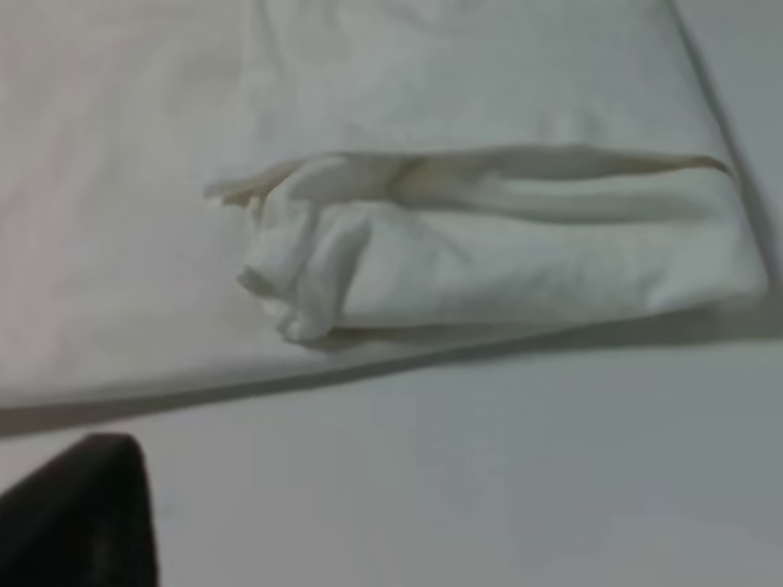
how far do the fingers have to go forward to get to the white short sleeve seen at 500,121 365 millimetres
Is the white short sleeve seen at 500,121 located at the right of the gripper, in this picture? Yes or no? no
